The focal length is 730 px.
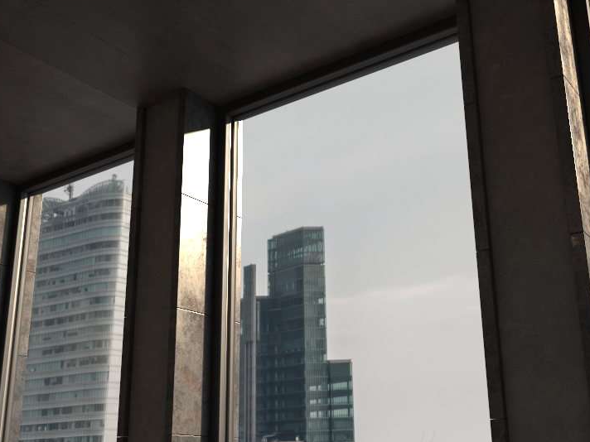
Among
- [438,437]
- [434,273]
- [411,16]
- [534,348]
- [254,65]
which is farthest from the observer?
[254,65]

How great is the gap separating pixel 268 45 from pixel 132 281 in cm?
138

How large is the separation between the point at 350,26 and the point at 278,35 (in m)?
0.34

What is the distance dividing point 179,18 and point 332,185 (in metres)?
1.05

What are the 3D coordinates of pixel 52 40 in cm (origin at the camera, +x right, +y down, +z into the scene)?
(-115, -86, 350)

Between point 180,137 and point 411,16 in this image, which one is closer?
point 411,16

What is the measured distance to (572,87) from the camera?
2.76m

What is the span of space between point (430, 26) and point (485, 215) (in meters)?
1.12

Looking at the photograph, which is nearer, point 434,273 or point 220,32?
point 434,273

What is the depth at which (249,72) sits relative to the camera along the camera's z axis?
3.80m

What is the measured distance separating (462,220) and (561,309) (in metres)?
0.71

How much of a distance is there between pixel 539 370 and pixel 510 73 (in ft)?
3.72

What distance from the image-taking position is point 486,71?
2.91m

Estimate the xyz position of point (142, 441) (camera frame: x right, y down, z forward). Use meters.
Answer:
(-0.74, 1.07, 3.48)

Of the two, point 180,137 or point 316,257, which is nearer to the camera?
point 316,257

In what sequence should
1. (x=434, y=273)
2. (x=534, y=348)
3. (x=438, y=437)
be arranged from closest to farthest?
1. (x=534, y=348)
2. (x=438, y=437)
3. (x=434, y=273)

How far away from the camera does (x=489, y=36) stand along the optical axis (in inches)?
116

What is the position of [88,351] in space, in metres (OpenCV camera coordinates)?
(-1.23, 0.78, 4.31)

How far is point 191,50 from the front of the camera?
360 centimetres

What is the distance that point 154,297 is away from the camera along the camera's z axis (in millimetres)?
3694

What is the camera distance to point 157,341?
3.60m

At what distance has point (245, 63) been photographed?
146 inches

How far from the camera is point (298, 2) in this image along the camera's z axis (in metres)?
3.26
